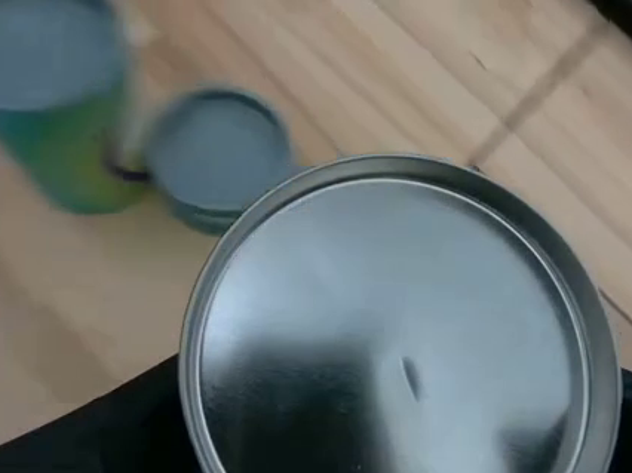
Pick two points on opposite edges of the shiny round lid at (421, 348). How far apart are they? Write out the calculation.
True size ≈ 6.2 cm
Edges: (184, 348), (585, 348)
Apparent size = 585 - 184 = 401 px
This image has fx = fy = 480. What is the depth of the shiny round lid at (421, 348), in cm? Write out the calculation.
Distance from the camera = focal length * true size / apparent size = 480 * 6.2 / 401 = 7.4 cm
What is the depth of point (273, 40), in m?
0.282
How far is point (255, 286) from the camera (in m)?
0.071
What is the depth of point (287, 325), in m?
0.070
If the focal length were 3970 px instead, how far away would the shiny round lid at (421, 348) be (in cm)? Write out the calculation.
Distance from the camera = focal length * true size / apparent size = 3970 * 6.2 / 401 = 61.4 cm
